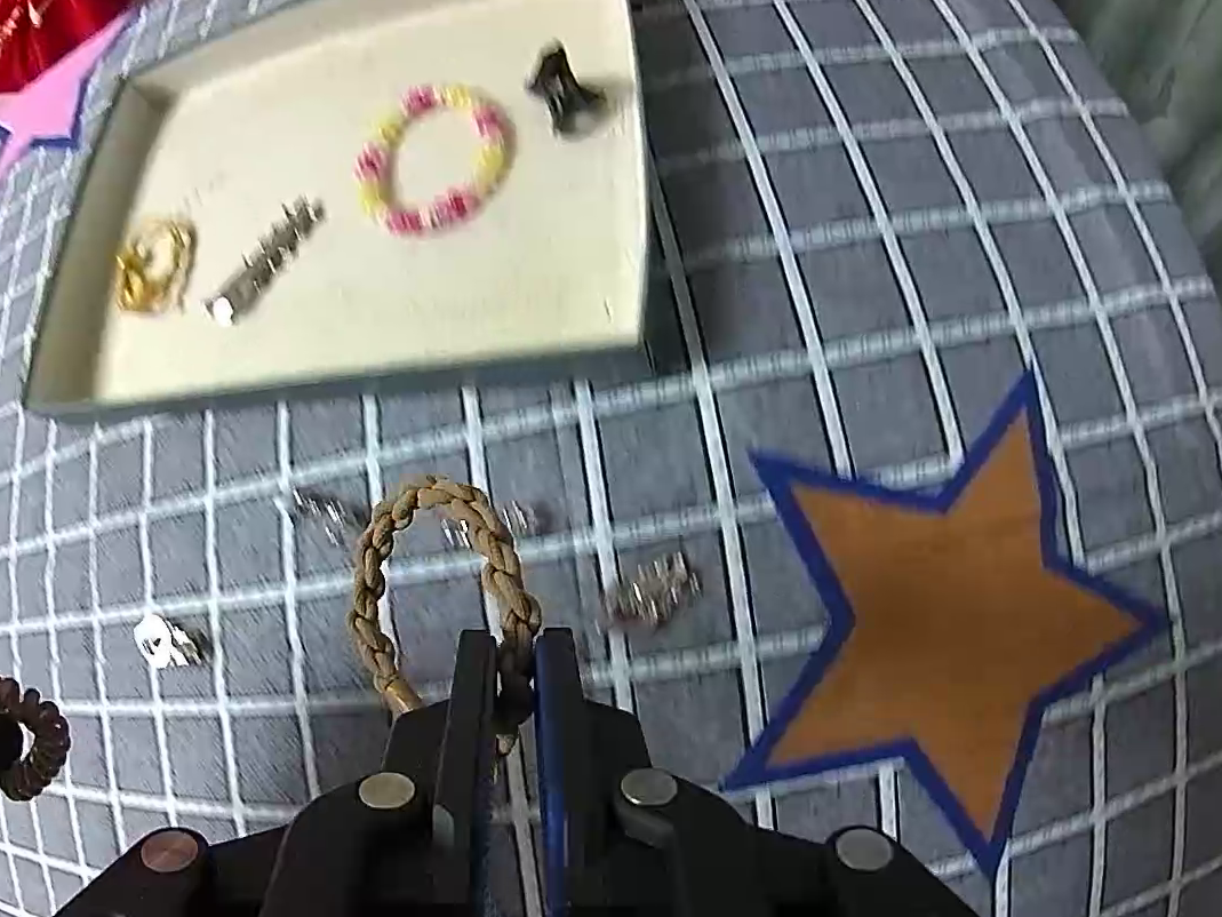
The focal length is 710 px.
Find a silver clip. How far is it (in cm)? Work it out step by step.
Position in the image: (663, 585)
Opposite edges: (616, 626), (690, 565)
Span in the image = √((690 − 616)² + (626 − 565)²) = 96 px
Actual span ≈ 3.0 cm
Distance = focal length × actual span / span in the image = 710 × 3.0 / 96 = 22.2 cm
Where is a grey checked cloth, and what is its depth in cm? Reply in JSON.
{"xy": [911, 199], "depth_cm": 20.8}
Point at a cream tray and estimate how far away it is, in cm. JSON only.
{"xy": [256, 121], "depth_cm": 30.9}
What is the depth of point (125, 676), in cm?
27.2
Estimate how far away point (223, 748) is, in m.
0.25
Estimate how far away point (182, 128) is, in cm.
33.0
